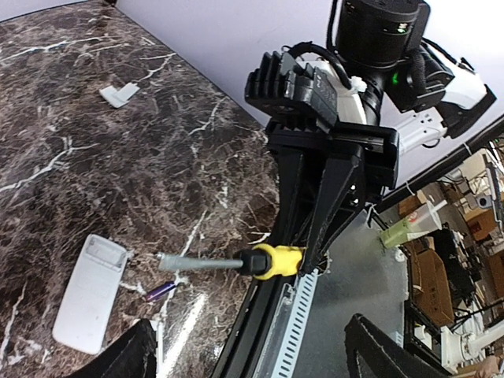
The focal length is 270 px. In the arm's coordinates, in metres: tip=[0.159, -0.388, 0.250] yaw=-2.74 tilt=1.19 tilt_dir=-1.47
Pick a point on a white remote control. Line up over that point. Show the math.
White remote control: pixel (79, 328)
Where the gripper would land: (123, 348)
Gap right in the image ~ -0.053 m
Gap up in the image ~ 0.008 m
Image right, in the arm's axes = (cos(yaw), sin(yaw)) = (cos(-2.74), sin(-2.74)) = (-0.920, -0.391)
Image up, in the arm's axes = (-sin(yaw), cos(yaw)) = (0.391, -0.920)
Move = gap right * image right + gap up * image up = -0.053 * (-0.920, -0.391) + 0.008 * (0.391, -0.920) = (0.052, 0.013) m
New position = tip + move = (0.159, -0.388) + (0.052, 0.013) = (0.211, -0.375) m
Distance to move = sqrt(0.052**2 + 0.013**2) = 0.054 m
Lined up before moving (within 0.02 m)? 0.054 >= 0.02, so no
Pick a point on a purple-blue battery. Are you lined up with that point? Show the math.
Purple-blue battery: pixel (161, 290)
Where the gripper would land: (123, 348)
Gap right in the image ~ 0.034 m
Gap up in the image ~ 0.077 m
Image right, in the arm's axes = (cos(yaw), sin(yaw)) = (cos(-2.74), sin(-2.74)) = (-0.920, -0.391)
Image up, in the arm's axes = (-sin(yaw), cos(yaw)) = (0.391, -0.920)
Move = gap right * image right + gap up * image up = 0.034 * (-0.920, -0.391) + 0.077 * (0.391, -0.920) = (-0.001, -0.084) m
New position = tip + move = (0.159, -0.388) + (-0.001, -0.084) = (0.158, -0.472) m
Distance to move = sqrt((-0.001)**2 + (-0.084)**2) = 0.084 m
Lined up (within 0.02 m)? 0.084 >= 0.02, so no
